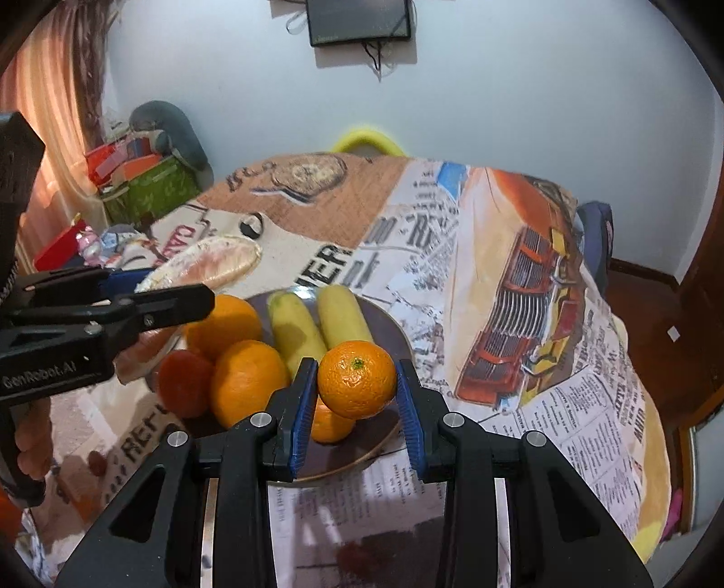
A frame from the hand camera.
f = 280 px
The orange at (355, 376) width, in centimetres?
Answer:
3.1 cm
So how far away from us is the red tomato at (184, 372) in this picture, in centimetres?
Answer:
15.1 cm
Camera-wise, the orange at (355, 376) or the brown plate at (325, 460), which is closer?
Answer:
the orange
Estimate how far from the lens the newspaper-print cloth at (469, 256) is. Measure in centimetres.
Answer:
28.9 cm
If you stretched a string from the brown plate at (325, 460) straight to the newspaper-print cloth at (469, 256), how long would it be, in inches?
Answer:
9.7 in
